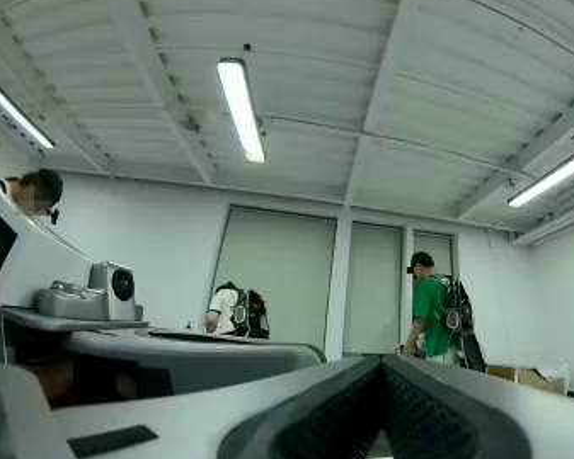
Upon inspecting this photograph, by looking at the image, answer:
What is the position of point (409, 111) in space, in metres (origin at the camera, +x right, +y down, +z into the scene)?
(1.034, -1.092, 1.996)

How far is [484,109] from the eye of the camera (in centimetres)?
165.8

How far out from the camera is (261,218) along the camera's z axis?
3.88 metres

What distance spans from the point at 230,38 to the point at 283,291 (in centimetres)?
287.4

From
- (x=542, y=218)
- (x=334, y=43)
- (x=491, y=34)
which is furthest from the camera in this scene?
(x=542, y=218)

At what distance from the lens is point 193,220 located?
386.7 centimetres

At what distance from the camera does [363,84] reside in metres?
1.90

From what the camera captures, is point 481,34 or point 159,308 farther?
point 159,308

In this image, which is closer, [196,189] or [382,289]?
[382,289]

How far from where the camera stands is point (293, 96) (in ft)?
7.33

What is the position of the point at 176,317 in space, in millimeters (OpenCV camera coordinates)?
(-1494, 1117, 3426)

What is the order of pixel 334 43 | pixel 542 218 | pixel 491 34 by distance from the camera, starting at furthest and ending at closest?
pixel 542 218 → pixel 334 43 → pixel 491 34

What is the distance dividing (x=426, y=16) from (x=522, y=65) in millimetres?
842

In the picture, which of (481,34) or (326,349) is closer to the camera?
(481,34)

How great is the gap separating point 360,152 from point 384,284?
6.407 ft

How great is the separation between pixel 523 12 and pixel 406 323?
11.585 feet

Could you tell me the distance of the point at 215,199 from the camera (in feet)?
12.95

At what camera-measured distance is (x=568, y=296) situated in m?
2.10

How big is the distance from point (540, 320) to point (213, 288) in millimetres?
4976

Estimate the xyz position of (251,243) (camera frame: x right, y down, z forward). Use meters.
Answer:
(-0.504, 0.201, 3.772)

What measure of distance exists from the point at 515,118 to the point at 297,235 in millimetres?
3052

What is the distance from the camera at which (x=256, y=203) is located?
3875mm

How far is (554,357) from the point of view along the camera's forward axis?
214.3cm
